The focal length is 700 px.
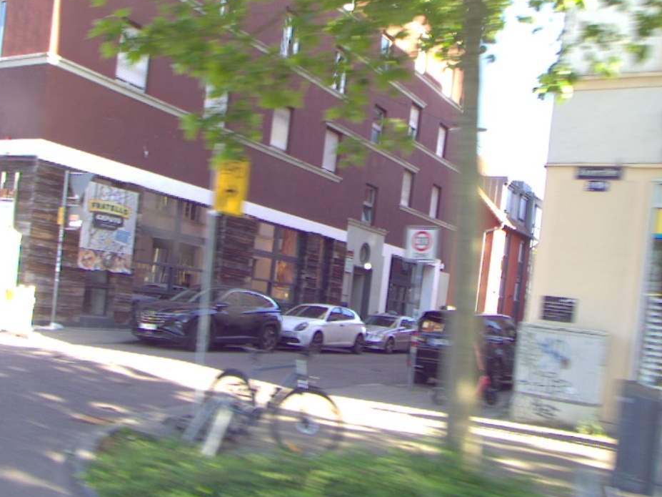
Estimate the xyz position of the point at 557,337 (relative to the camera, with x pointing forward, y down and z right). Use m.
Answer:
(10.04, 1.23, 3.24)

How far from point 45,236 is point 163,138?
15.9ft

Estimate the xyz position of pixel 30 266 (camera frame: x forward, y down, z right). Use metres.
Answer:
(16.87, 0.43, -7.22)

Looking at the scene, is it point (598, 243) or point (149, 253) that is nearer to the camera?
point (598, 243)

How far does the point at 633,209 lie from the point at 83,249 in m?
13.4

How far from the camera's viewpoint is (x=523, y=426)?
10.1 m

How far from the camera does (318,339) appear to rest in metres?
20.7

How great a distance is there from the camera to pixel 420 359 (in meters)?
15.2

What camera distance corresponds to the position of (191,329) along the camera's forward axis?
1614cm

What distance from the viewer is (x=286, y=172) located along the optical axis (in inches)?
1014

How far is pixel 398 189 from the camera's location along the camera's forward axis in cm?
3366

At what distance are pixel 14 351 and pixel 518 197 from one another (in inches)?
1683

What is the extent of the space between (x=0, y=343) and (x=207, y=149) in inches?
407

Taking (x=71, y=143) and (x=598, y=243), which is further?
(x=71, y=143)

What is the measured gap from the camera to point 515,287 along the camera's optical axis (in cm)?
5051

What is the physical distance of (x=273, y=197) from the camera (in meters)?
25.2

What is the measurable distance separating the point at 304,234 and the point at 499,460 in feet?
65.9

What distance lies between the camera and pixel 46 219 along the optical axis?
677 inches

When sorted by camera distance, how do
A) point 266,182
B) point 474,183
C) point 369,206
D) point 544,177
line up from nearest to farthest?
point 474,183 < point 544,177 < point 266,182 < point 369,206

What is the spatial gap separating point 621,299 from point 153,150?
14.0 metres

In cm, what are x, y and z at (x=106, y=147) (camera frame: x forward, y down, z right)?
(1872, -252, -591)

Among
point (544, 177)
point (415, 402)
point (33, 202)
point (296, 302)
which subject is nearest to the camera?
point (544, 177)

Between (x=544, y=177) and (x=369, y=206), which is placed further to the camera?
(x=369, y=206)
